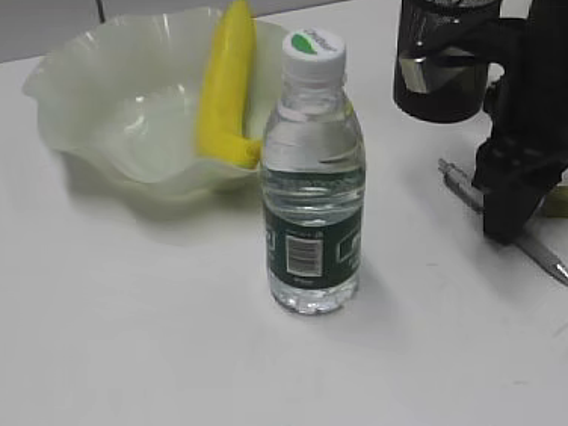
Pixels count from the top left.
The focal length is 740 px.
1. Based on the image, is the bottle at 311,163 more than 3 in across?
No
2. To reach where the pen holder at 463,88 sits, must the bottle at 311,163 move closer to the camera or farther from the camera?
farther
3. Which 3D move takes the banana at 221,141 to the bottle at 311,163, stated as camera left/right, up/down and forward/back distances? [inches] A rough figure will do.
3 right, 1 down, 5 back
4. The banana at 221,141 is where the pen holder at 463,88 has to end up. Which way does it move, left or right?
left
